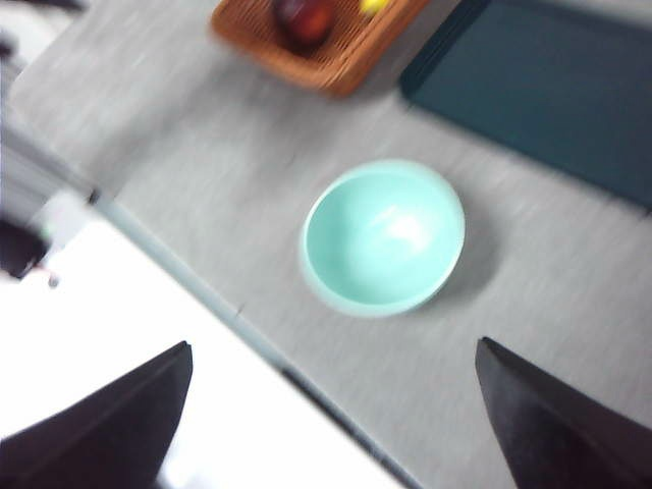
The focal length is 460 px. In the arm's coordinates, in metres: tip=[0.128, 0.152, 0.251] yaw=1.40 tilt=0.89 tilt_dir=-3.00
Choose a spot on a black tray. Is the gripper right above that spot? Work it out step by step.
Black tray: at (551, 92)
Going straight down, the gripper lands at: (452, 427)
Error right in the image ~ 0.111 m
Error up in the image ~ 0.261 m
Image right, in the arm's axes = (cos(yaw), sin(yaw)) = (cos(1.40), sin(1.40)) = (0.170, 0.985)
Image up, in the arm's axes = (-sin(yaw), cos(yaw)) = (-0.985, 0.170)
Move = error right * image right + error up * image up = 0.111 * (0.170, 0.985) + 0.261 * (-0.985, 0.170) = (-0.238, 0.154) m
Goal = tip + move = (0.128, 0.152) + (-0.238, 0.154) = (-0.110, 0.306) m
Length of the move = sqrt((-0.238)**2 + 0.154**2) = 0.283 m
Lined up (within 0.02 m)? 0.283 >= 0.02, so no
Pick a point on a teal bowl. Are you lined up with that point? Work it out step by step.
Teal bowl: at (384, 236)
Going straight down, the gripper lands at: (452, 427)
Error right in the image ~ -0.039 m
Error up in the image ~ 0.151 m
Image right, in the arm's axes = (cos(yaw), sin(yaw)) = (cos(1.40), sin(1.40)) = (0.170, 0.985)
Image up, in the arm's axes = (-sin(yaw), cos(yaw)) = (-0.985, 0.170)
Move = error right * image right + error up * image up = -0.039 * (0.170, 0.985) + 0.151 * (-0.985, 0.170) = (-0.155, -0.013) m
Goal = tip + move = (0.128, 0.152) + (-0.155, -0.013) = (-0.027, 0.139) m
Length of the move = sqrt((-0.155)**2 + (-0.013)**2) = 0.156 m
Lined up (within 0.02 m)? 0.156 >= 0.02, so no
